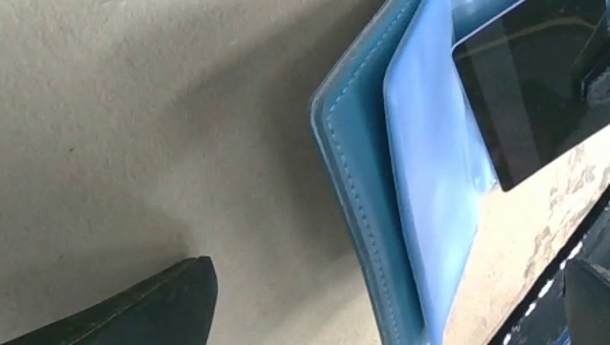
**Question:** Quick one: depth of pixel column 70, row 154?
**Answer:** 5in.

**Question:** Pixel column 23, row 317 vs pixel column 153, row 317, which is nearer the lens?
**Answer:** Pixel column 153, row 317.

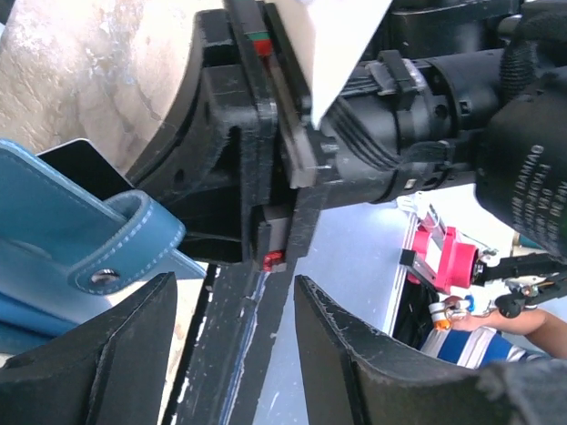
**Question:** Quick one: depth of pixel column 65, row 285?
**Answer:** 5in.

**Question:** Pixel column 198, row 292 vs pixel column 333, row 238, which is nearer the lens?
**Answer:** Pixel column 198, row 292.

